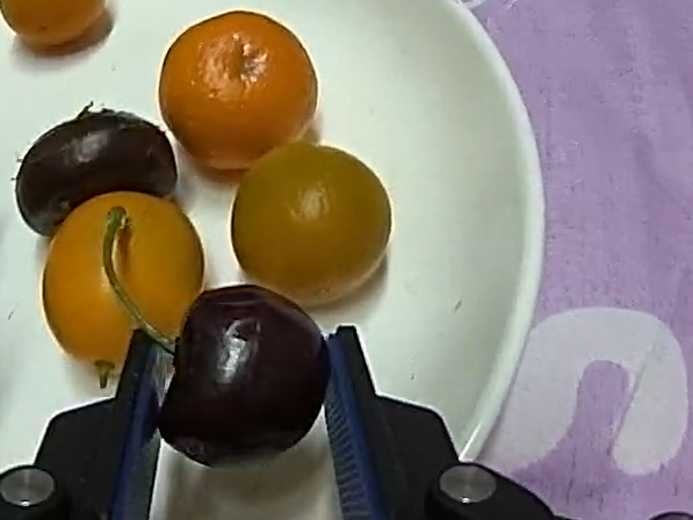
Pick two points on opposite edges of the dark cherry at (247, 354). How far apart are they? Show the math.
Physical span ≈ 2.9 cm
Opposite edges: (235, 464), (255, 286)
Span in the image = sqrt((255 - 235)^2 + (464 - 286)^2) = 179 px
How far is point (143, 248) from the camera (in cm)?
14.8
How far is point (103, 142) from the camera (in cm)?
16.0
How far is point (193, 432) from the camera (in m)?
0.11
